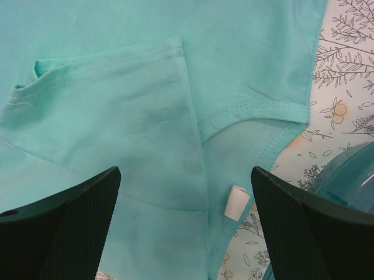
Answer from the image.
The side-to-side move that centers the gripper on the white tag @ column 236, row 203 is 4.4 cm right.
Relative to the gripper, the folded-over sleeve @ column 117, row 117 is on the left.
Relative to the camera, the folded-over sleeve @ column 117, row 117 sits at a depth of 19.7 cm.
